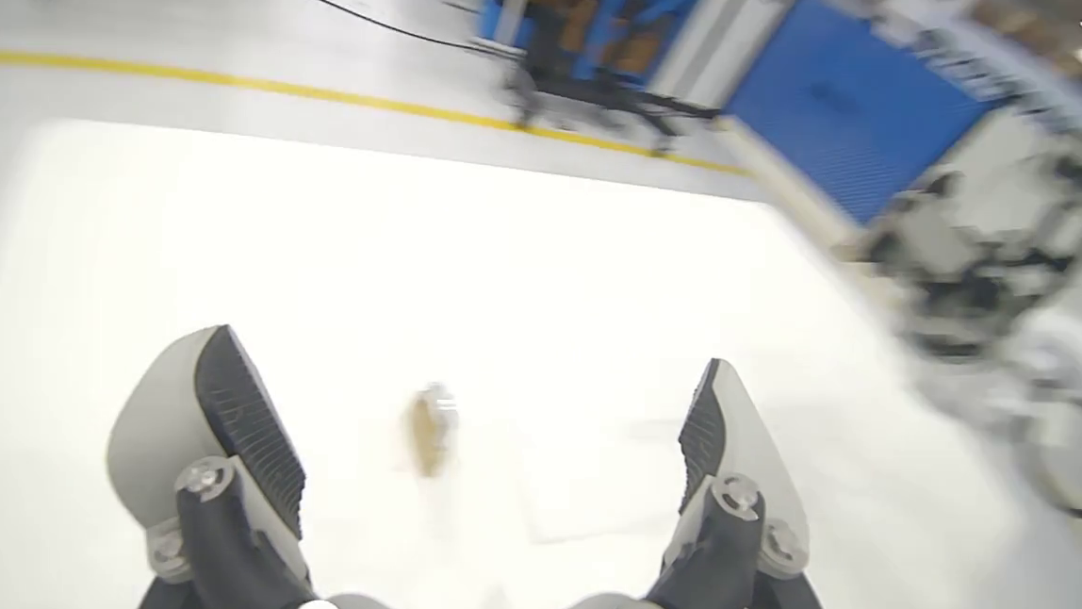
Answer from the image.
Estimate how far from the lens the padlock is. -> I'd say 10.7 in.
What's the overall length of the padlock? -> I'd guess 2.4 in.
